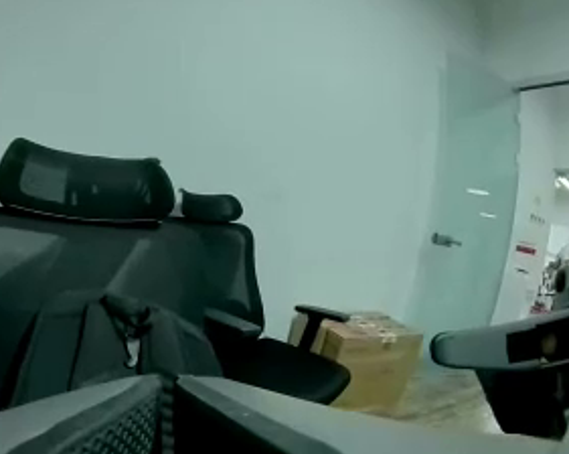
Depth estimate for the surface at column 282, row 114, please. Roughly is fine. approx. 6 feet
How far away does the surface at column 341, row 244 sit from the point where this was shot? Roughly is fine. approx. 7 feet
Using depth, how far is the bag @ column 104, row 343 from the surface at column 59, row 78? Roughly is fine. approx. 5 feet
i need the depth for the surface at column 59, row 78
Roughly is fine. approx. 4 feet
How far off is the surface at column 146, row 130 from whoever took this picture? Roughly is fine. approx. 4 feet
